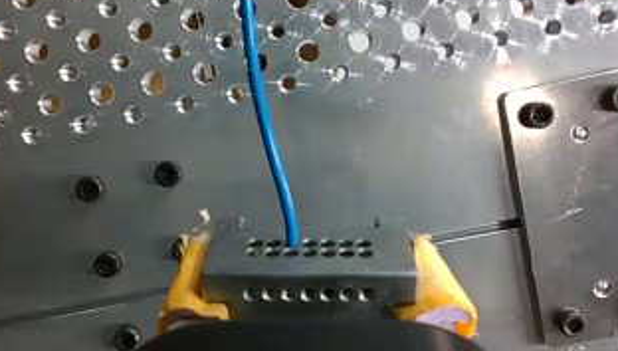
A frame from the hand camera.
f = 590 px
What distance is pixel (212,165) from the camera at? Answer in millimetres. Answer: Roughly 230 millimeters.
What distance separates pixel (0,169) from the camera? Answer in millimetres. Answer: Roughly 229 millimeters.
In this picture, how far from the camera is the dark connector @ (308,266)? Answer in millimetres. Answer: Roughly 115 millimeters.
If I'm looking through this camera, how far away is pixel (145,201)? Answer in millimetres. Answer: Roughly 231 millimeters.
